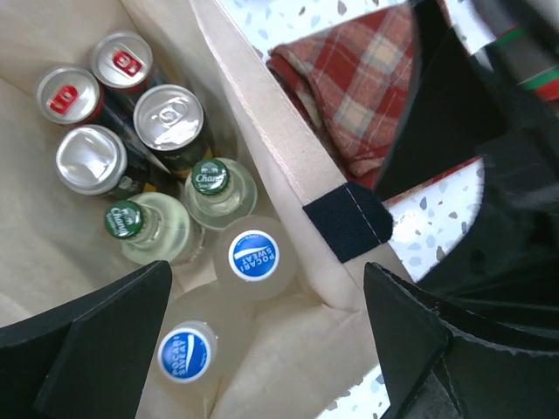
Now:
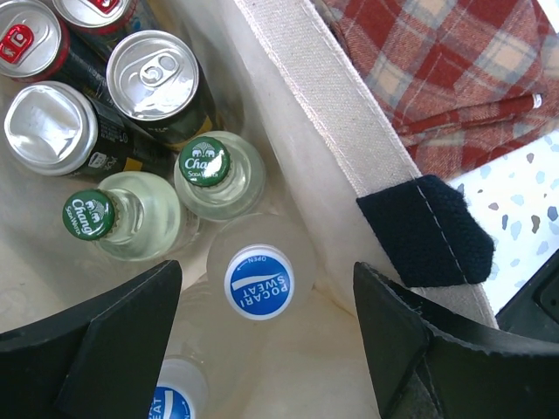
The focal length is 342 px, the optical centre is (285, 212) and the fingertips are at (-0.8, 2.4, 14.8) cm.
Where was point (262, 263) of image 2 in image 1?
[255, 239]
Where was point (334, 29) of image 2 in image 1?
[307, 77]
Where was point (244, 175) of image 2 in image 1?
[240, 189]
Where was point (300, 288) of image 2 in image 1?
[283, 260]
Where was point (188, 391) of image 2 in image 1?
[205, 336]
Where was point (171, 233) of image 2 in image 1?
[181, 241]
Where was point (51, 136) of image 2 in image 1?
[92, 164]
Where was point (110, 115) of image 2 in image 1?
[134, 149]
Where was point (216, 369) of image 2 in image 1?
[223, 332]
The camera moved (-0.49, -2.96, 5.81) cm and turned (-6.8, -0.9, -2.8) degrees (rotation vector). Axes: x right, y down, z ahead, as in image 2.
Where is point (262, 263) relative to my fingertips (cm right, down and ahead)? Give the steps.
In image 1: (255, 239)
Lens distortion: small
Without the rotation = (255, 239) rotated by (6.8, 0.9, 2.8) degrees = (260, 197)
Disparity in y = 197 - 263 = -66 px
Pixels from centre = 197 - 212 = -15 px
Depth = (focal length * move down - pixels from centre * move ahead) / disparity = (342 * (-2.96) - (-15) * 5.81) / (-66) = (-1012.32 - (-87.15)) / (-66) = -925.17 / (-66) = 14.0 cm
Right of the camera = (x - centre x) * depth / focal length = (262 - 285) * 14.0 / 342 = -0.9 cm
Down from the camera = (y - centre y) * depth / focal length = (263 - 212) * 14.0 / 342 = 2.1 cm
Offset = (right, down, depth) - fingertips = (-0.9, 2.1, 14.0) - (-0.8, 2.4, 14.8) = (-0.1, -0.3, -0.8) cm
Would closing now pinch that exact spot? yes
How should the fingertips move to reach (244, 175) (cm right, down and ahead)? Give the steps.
In image 1: (240, 189)
Lens distortion: small
Without the rotation = (240, 189) rotated by (6.8, 0.9, 2.8) degrees = (247, 146)
Disparity in y = 146 - 175 = -29 px
Pixels from centre = 146 - 212 = -66 px
Depth = (focal length * move down - pixels from centre * move ahead) / disparity = (342 * (-2.96) - (-66) * 5.81) / (-29) = (-1012.32 - (-383.46)) / (-29) = -628.86 / (-29) = 21.7 cm
Right of the camera = (x - centre x) * depth / focal length = (244 - 285) * 21.7 / 342 = -2.6 cm
Down from the camera = (y - centre y) * depth / focal length = (175 - 212) * 21.7 / 342 = -2.3 cm
Offset = (right, down, depth) - fingertips = (-2.6, -2.3, 21.7) - (-0.8, 2.4, 14.8) = (-1.8, -4.7, 6.9) cm
Would closing now pinch that exact spot? no
